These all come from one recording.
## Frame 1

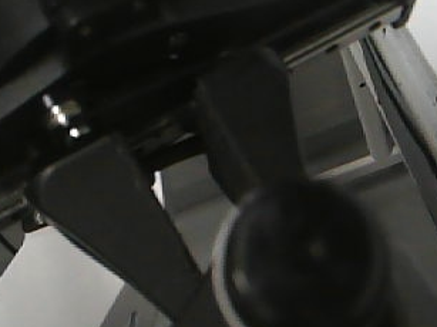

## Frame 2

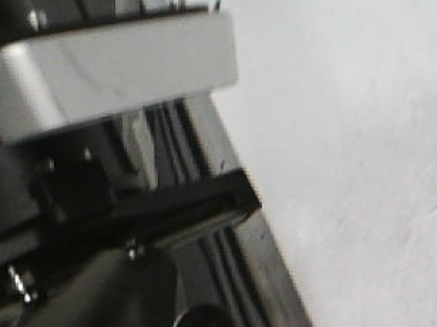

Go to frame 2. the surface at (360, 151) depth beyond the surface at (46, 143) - 14.1 centimetres
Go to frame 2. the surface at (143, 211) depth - 24.1 centimetres
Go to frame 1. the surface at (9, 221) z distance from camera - 17.8 centimetres
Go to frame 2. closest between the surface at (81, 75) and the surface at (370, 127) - the surface at (81, 75)
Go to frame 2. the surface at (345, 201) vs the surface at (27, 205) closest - the surface at (27, 205)
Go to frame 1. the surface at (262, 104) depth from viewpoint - 15.7 centimetres
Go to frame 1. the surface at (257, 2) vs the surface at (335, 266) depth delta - 9.3 centimetres
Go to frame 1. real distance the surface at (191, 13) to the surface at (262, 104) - 2.8 centimetres
